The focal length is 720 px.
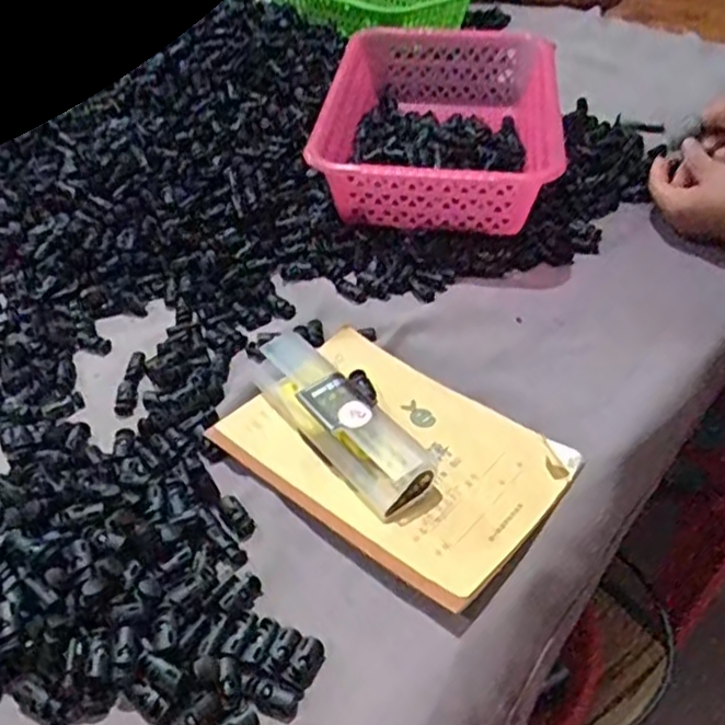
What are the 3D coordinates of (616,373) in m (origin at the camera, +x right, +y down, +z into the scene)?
(0.191, 0.009, 0.545)

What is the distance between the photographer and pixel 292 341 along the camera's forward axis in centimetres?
51.7

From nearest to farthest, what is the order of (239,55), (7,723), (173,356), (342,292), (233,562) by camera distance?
1. (7,723)
2. (233,562)
3. (173,356)
4. (342,292)
5. (239,55)

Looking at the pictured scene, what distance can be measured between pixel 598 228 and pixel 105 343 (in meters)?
0.445

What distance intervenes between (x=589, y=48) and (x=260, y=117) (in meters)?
0.589

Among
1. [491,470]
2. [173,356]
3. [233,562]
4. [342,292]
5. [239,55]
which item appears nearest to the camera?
[233,562]

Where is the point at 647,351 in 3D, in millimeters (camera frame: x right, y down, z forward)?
(226, -9, 574)

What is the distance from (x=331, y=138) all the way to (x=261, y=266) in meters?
0.139

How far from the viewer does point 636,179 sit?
70.6cm

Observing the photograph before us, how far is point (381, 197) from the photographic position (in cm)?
61.7

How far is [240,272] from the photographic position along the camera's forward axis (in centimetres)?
62.0

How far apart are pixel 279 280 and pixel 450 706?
0.363 m

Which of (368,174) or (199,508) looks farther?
(368,174)

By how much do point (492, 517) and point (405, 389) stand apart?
0.399 feet

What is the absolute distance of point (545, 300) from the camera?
59.6 centimetres

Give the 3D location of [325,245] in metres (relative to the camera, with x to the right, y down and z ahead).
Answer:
(-0.032, -0.101, 0.626)

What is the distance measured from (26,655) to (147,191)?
0.421 meters

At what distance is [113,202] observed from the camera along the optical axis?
25.57 inches

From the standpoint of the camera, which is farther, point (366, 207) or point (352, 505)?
point (366, 207)

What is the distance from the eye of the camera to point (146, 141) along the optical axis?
2.211 ft

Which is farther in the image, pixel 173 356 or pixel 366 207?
pixel 366 207

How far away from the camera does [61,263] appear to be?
0.618m

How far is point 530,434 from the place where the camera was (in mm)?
483
